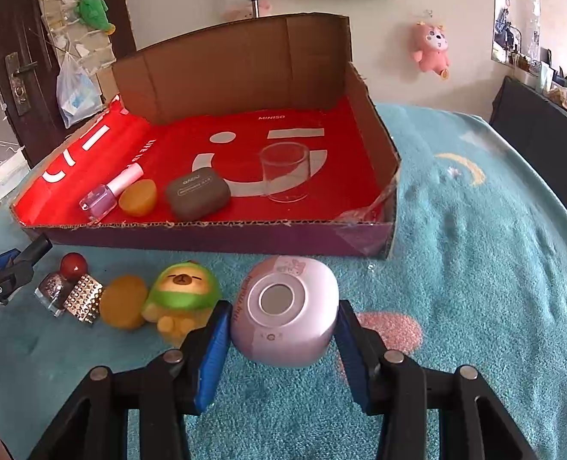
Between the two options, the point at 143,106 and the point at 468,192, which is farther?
the point at 143,106

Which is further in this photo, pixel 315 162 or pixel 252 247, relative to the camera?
pixel 315 162

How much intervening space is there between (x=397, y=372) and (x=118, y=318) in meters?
0.147

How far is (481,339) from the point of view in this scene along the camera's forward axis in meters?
0.109

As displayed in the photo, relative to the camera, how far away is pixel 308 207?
194 mm

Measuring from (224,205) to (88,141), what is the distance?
0.869 feet

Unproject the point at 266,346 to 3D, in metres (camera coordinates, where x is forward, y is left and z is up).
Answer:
(0.094, 0.006, -0.045)

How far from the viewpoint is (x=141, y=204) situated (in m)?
0.195

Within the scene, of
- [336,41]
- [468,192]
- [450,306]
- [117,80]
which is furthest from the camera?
[117,80]

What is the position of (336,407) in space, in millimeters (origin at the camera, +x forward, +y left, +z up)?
(101, -25, -83)

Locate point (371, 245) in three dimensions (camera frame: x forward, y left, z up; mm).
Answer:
(142, -49, -9)

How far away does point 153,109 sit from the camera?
0.347 m

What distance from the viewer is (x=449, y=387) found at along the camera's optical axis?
0.196 feet

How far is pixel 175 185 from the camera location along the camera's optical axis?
0.202m

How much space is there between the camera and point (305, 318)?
9.6 cm

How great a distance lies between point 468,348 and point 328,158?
197 millimetres

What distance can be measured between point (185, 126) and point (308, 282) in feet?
1.043

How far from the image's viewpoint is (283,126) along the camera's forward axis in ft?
0.999

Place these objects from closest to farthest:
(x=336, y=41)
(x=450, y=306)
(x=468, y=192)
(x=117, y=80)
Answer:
1. (x=450, y=306)
2. (x=468, y=192)
3. (x=336, y=41)
4. (x=117, y=80)

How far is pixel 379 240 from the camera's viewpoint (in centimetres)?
13.6

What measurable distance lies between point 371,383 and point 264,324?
1.84 inches

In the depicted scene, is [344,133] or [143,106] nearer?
[344,133]

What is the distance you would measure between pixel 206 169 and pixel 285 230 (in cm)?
11.5
